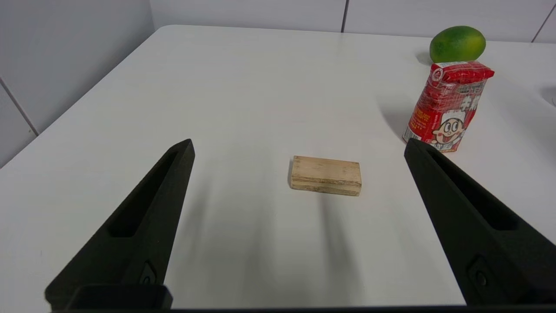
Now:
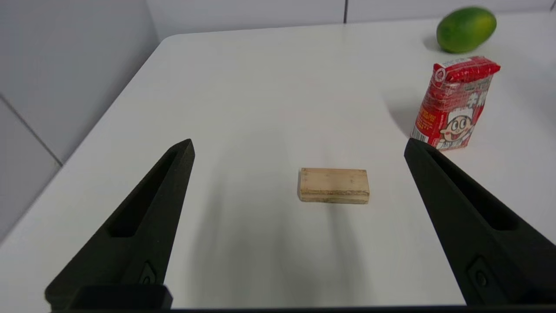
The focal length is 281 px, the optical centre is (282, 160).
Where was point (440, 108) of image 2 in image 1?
[435, 107]
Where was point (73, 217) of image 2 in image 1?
[44, 187]
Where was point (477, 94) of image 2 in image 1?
[470, 98]
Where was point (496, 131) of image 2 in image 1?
[484, 140]
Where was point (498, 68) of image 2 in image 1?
[492, 73]
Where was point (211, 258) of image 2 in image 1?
[193, 237]
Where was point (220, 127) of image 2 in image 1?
[212, 113]
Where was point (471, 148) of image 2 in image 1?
[461, 152]
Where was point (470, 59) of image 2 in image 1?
[466, 62]
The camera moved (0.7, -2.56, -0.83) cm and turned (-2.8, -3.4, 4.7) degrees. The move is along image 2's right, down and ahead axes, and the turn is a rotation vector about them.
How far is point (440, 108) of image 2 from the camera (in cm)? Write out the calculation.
Match in image 1: (435, 107)
Lens distortion: small
With the camera's turn undone = (435, 107) rotated by (2.8, 3.4, -4.7) degrees = (454, 77)
Parallax in y = 77 - 108 = -31 px
Pixels from centre = 77 - 160 = -83 px
Depth = (focal length * move down - pixels from centre * move ahead) / parallax = (281 * (-2.56) - (-83) * (-0.83)) / (-31) = (-719.36 - 68.89) / (-31) = -788.25 / (-31) = 25.4 cm
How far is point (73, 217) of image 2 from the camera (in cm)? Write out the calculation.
Match in image 1: (44, 187)
Lens distortion: small
With the camera's turn undone = (44, 187) rotated by (2.8, 3.4, -4.7) degrees = (75, 190)
Parallax in y = 190 - 217 = -27 px
Pixels from centre = 190 - 160 = 30 px
Depth = (focal length * move down - pixels from centre * move ahead) / parallax = (281 * (-2.56) - 30 * (-0.83)) / (-27) = (-719.36 - (-24.9)) / (-27) = -694.46 / (-27) = 25.7 cm
